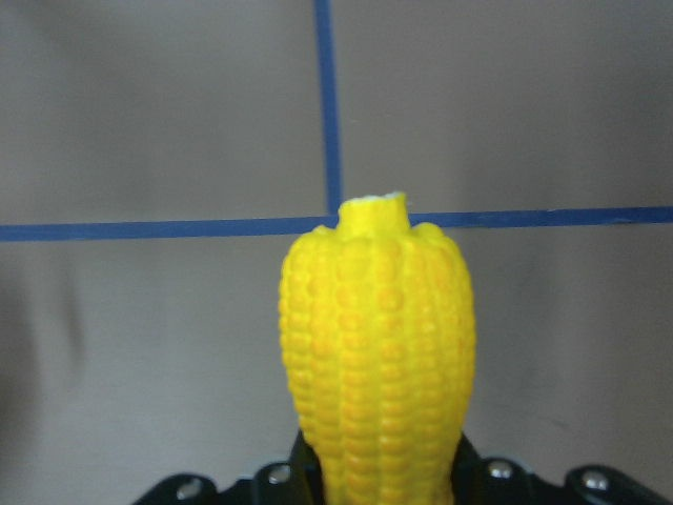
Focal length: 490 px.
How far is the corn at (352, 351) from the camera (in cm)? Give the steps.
Physical size ≈ 4.6 cm
Edge pixels: (282, 356), (475, 345)
Size in pixels = √((475 - 282)² + (356 - 345)²) = 193 px
Depth = focal length · physical size / size in pixels = 490 · 4.6 / 193 = 11.7 cm
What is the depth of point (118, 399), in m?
0.293
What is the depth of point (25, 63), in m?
0.290
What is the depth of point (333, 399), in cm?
11.1
